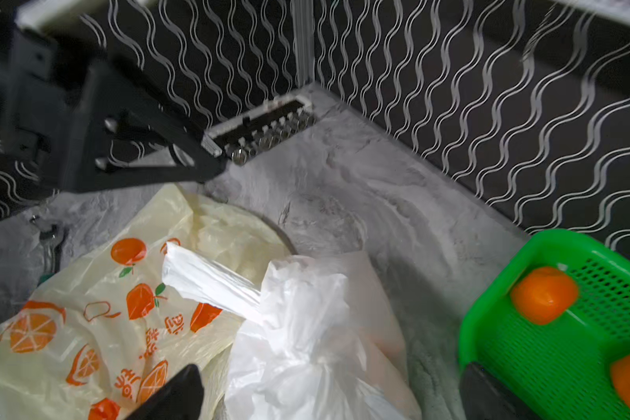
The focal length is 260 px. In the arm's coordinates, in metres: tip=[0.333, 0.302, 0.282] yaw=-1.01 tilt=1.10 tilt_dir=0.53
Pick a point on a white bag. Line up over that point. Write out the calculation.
White bag: pixel (316, 366)
Going straight down, the gripper lands at: (326, 406)
Offset right in the image: about -0.007 m
Offset up in the image: about 0.022 m
Image right, in the arm's axes = (cos(yaw), sin(yaw)) = (cos(-1.01), sin(-1.01)) = (0.532, -0.847)
Image up, in the arm's axes = (-sin(yaw), cos(yaw)) = (0.847, 0.532)
Move = offset right * image right + offset up * image up = -0.007 * (0.532, -0.847) + 0.022 * (0.847, 0.532) = (0.015, 0.018) m
New position = tip + move = (0.333, 0.302) + (0.015, 0.018) = (0.348, 0.320) m
Length of the move = sqrt(0.015^2 + 0.018^2) = 0.023 m
Lined up already (within 0.02 m)? 0.023 >= 0.02, so no
